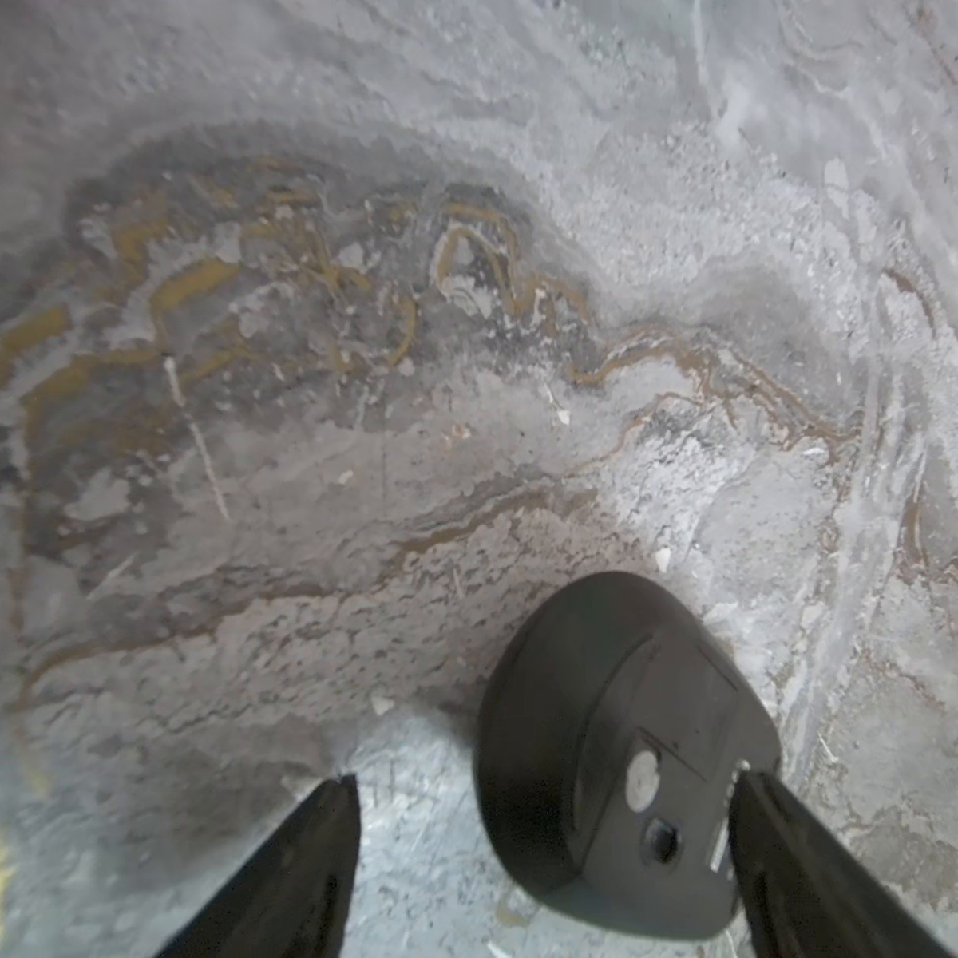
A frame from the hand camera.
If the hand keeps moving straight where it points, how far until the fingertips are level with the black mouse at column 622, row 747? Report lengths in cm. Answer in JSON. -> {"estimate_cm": 0.6}
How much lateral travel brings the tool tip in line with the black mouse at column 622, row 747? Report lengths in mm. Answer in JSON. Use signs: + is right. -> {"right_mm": 14}
